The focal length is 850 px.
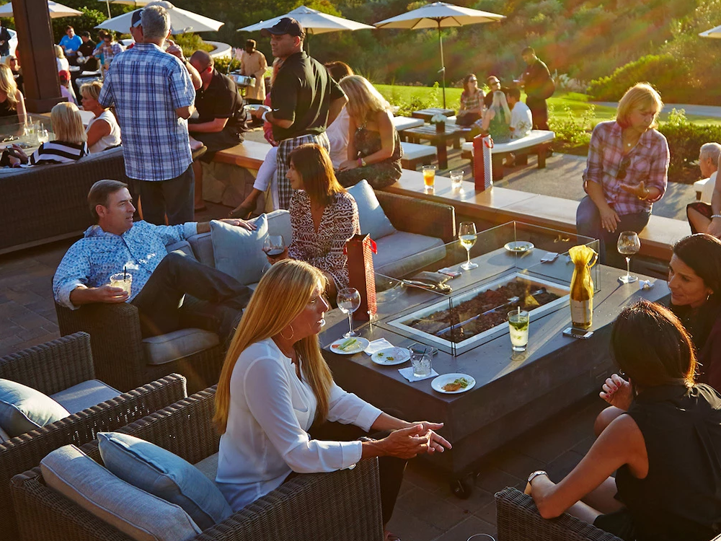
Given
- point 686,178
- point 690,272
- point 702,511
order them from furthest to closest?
1. point 686,178
2. point 690,272
3. point 702,511

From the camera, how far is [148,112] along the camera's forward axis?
6229 mm

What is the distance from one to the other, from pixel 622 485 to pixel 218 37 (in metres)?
35.3

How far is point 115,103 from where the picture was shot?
6.28m

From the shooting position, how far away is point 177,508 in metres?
2.55

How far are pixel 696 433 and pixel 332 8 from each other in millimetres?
34290

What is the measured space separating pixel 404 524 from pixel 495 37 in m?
31.5

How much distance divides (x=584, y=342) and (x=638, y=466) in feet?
5.69

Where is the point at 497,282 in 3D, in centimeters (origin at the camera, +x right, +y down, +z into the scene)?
(72, 6, 445)

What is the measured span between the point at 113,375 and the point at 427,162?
23.0ft

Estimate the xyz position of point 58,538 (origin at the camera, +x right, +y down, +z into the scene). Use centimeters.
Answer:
(-89, 79, 277)

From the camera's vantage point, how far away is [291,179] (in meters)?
4.68

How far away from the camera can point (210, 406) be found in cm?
342

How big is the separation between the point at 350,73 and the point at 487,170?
1.42 metres

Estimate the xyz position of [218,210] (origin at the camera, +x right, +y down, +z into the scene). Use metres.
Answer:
(-1.45, -0.64, 9.02)

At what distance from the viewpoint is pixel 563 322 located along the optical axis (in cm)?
416

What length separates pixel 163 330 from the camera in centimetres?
470

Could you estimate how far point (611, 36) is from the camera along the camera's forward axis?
31.2m

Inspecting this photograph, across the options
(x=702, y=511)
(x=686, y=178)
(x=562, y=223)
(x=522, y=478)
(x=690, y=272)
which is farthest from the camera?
(x=686, y=178)

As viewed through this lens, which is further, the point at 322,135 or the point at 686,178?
the point at 686,178

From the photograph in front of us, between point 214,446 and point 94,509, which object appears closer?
point 94,509

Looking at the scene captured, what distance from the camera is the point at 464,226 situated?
16.0 feet
